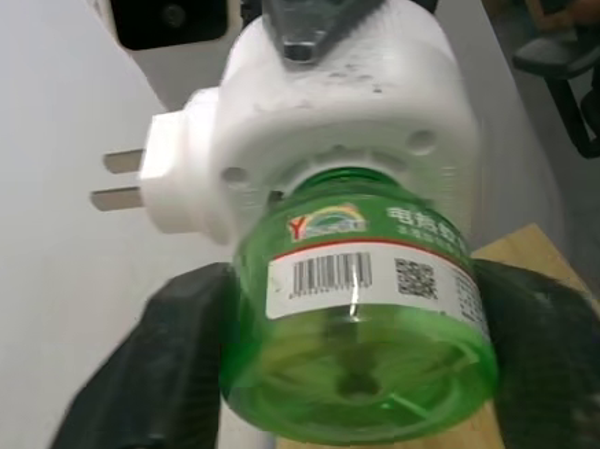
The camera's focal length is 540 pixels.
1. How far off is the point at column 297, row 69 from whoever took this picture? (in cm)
Roughly 9.4 cm.
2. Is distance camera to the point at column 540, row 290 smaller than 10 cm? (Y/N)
Y
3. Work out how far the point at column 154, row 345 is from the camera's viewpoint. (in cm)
Around 6.8 cm.
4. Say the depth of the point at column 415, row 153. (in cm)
About 9.6 cm from the camera.
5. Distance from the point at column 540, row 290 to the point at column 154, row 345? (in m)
~0.053 m
